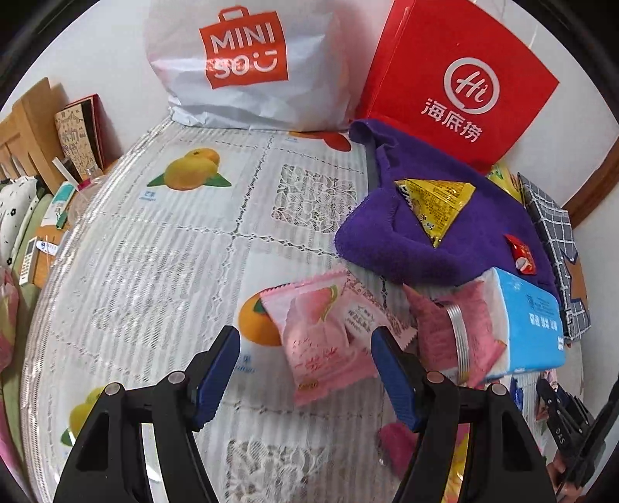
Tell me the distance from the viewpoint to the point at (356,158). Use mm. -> 267 millimeters
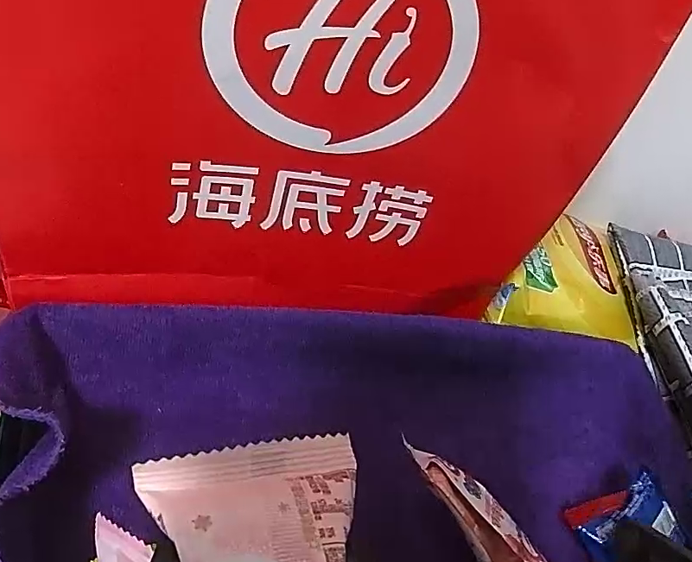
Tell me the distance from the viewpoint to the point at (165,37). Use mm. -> 136 millimeters
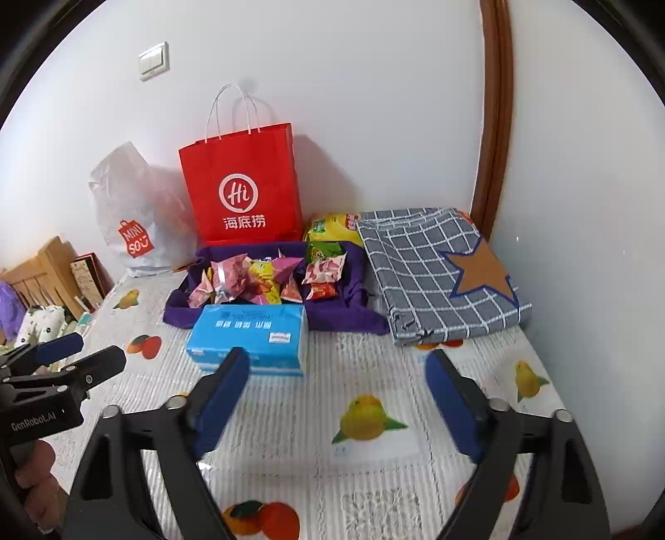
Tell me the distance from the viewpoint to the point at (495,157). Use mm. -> 484 millimeters
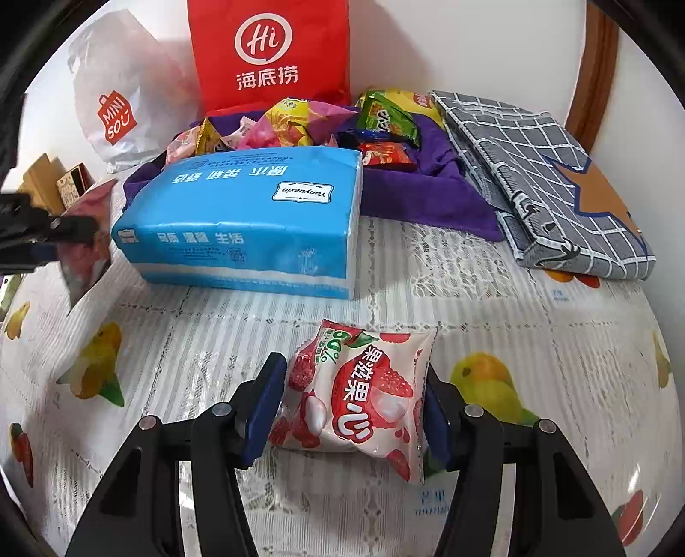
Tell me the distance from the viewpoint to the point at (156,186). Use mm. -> 132 millimeters
